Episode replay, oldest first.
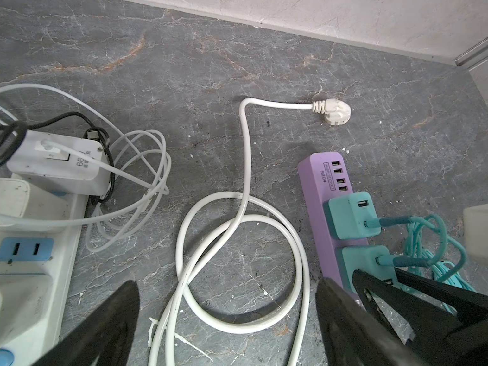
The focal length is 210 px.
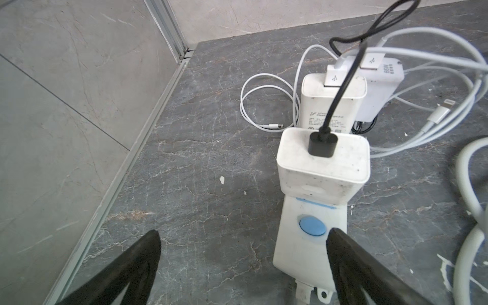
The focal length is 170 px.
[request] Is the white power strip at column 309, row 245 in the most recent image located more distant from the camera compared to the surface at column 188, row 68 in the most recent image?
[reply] no
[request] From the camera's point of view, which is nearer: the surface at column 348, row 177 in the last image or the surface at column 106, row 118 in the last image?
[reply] the surface at column 348, row 177 in the last image
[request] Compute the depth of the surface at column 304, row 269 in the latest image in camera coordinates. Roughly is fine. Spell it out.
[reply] thirteen centimetres
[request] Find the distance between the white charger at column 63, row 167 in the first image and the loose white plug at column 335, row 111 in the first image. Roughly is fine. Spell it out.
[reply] thirty-two centimetres
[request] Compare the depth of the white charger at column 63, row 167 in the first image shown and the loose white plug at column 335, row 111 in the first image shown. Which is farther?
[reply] the loose white plug
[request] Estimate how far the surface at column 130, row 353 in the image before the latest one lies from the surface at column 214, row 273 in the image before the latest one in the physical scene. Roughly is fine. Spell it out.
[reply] nine centimetres
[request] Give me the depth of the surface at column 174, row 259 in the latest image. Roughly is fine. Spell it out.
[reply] eighteen centimetres
